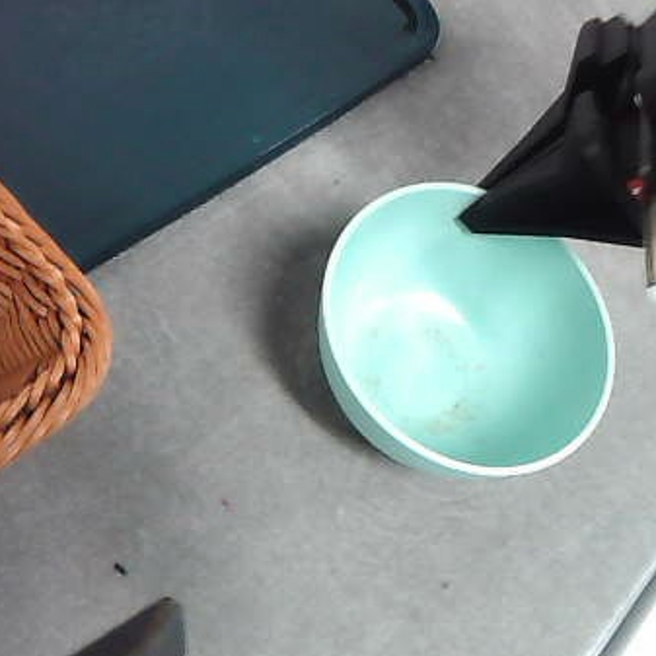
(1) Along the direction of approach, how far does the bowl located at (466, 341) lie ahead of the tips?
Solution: 28.0 cm
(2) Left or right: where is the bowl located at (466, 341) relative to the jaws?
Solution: right
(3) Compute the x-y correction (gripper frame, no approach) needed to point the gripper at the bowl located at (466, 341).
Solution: right 1.1 cm, down 4.2 cm
